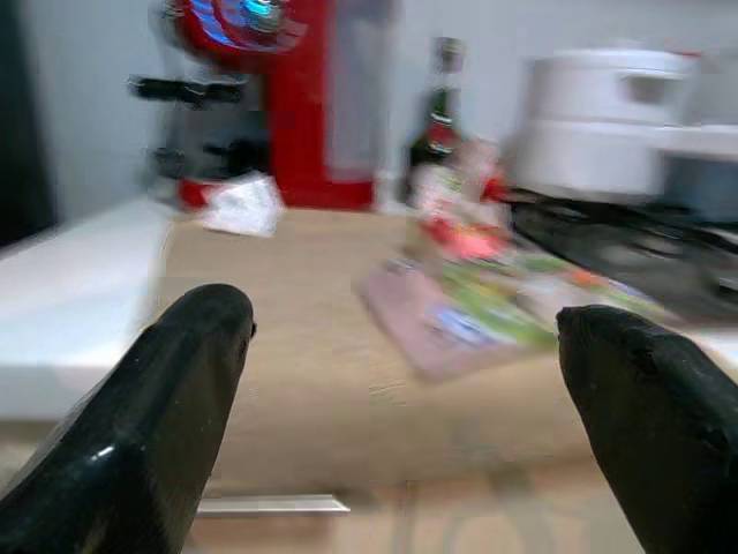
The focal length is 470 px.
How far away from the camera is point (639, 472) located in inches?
2.89

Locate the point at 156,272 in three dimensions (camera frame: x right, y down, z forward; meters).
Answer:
(-0.172, -0.001, 0.378)

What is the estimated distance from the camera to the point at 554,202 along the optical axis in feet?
2.102

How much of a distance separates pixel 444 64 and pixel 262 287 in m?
0.474

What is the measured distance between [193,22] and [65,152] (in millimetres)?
442

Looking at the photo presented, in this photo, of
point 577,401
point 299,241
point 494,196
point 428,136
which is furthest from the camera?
point 428,136

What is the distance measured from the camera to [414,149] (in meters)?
0.699

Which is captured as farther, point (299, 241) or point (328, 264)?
point (299, 241)

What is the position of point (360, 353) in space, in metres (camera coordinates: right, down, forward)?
(-0.005, 0.047, 0.273)

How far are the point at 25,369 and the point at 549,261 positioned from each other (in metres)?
0.346

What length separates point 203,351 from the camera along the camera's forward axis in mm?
74

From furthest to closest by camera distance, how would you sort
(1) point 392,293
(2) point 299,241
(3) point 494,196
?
(2) point 299,241
(3) point 494,196
(1) point 392,293

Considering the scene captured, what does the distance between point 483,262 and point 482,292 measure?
0.214 ft

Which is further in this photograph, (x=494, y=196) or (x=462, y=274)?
(x=494, y=196)

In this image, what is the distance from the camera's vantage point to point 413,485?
298 millimetres

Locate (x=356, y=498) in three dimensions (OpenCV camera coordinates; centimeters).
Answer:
(-0.7, 12.9, 26.9)

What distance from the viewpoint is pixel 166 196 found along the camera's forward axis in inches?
28.15

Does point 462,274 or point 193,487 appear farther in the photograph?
point 462,274

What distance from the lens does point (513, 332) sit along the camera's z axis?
0.879 ft

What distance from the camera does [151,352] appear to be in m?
0.069

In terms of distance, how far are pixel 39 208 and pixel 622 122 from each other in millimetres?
840

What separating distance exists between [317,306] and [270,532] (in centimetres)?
14.8

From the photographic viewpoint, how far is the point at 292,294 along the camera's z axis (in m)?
0.352
